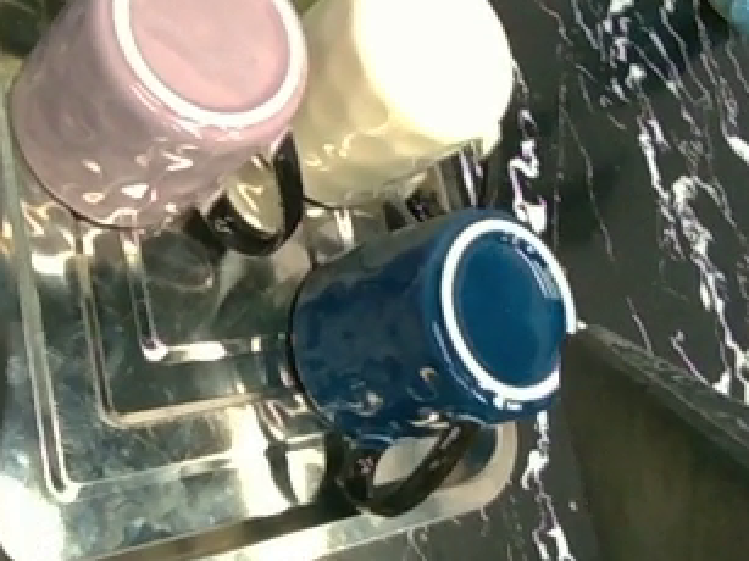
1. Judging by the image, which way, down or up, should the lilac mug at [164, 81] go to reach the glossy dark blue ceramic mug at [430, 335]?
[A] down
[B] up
A
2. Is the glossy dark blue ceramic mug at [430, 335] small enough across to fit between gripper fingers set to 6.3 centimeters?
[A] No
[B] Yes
A
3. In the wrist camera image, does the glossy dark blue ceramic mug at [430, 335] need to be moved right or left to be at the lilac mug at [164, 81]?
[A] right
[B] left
B
